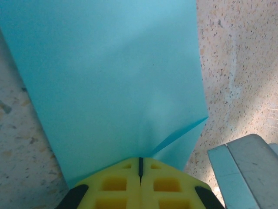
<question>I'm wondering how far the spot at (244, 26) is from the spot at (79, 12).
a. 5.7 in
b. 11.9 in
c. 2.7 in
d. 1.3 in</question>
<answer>a</answer>
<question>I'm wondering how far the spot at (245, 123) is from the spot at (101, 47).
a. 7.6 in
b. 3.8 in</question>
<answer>a</answer>
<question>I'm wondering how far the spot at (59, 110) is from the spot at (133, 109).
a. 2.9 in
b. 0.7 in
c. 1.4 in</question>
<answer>c</answer>
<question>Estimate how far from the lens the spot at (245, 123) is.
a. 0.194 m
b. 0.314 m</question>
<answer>a</answer>
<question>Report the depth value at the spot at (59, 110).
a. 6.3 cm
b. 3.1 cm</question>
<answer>a</answer>
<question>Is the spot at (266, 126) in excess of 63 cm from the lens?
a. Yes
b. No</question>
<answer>b</answer>
